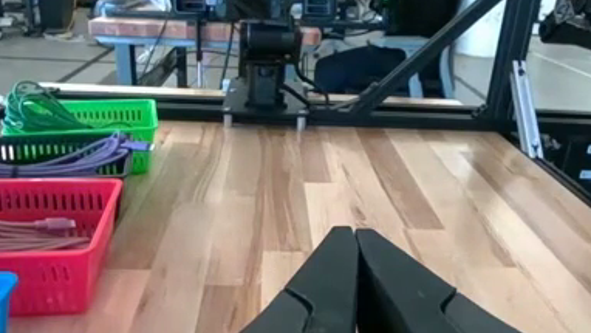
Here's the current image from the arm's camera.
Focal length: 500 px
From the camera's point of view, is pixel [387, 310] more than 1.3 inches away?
Yes
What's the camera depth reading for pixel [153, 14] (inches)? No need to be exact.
73
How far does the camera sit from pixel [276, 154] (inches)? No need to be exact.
25
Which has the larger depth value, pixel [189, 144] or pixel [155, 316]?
pixel [189, 144]
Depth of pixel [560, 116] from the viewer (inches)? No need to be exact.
35
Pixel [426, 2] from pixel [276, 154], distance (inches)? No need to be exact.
71
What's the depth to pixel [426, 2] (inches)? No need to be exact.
86
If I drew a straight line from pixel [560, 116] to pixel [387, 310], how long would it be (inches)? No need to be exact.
37
